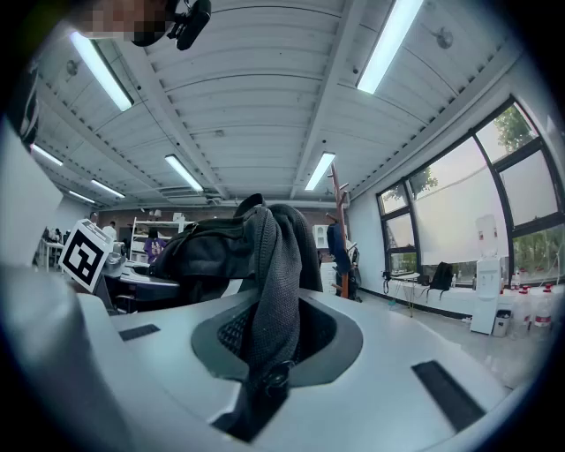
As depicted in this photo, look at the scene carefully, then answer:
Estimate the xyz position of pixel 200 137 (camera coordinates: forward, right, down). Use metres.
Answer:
(1.705, -1.302, -1.375)

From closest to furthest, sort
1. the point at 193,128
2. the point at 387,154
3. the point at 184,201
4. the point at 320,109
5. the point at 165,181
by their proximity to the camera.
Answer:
the point at 320,109 → the point at 193,128 → the point at 387,154 → the point at 165,181 → the point at 184,201

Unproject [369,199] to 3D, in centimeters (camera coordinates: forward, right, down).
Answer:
(307.7, 224.4, -61.5)

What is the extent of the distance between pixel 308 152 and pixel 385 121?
4.144 ft

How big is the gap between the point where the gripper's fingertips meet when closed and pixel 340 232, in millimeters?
631

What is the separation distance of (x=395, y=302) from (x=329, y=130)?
3.280 m

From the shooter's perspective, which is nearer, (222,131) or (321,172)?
(222,131)

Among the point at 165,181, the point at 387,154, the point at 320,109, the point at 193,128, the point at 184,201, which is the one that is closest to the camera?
the point at 320,109

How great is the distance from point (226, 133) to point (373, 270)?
4.109 meters

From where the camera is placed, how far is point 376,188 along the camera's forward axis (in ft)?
9.282

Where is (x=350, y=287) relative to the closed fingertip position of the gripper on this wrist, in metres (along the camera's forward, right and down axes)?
(0.541, 0.376, 0.297)

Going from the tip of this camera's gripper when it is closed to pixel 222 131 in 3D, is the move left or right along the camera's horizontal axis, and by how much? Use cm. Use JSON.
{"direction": "left", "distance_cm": 88.9}

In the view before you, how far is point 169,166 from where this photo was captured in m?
2.194

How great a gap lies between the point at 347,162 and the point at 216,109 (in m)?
2.412

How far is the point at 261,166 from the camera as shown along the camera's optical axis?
258.1cm

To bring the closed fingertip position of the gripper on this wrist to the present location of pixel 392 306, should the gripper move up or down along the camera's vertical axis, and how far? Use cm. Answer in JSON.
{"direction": "down", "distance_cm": 146.1}

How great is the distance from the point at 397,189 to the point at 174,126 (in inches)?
164.33

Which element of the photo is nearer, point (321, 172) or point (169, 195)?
point (321, 172)

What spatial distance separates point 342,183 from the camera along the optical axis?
125.72 inches

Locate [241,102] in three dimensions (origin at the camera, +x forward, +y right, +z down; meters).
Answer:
(1.259, -0.505, -1.478)

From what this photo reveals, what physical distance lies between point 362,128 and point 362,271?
327.4cm

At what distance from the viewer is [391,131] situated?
1.467 metres

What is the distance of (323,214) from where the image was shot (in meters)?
3.923

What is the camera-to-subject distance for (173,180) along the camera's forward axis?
2.696 m

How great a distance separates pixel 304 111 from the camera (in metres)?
1.409

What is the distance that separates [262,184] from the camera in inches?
127.89

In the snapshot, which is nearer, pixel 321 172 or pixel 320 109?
pixel 320 109
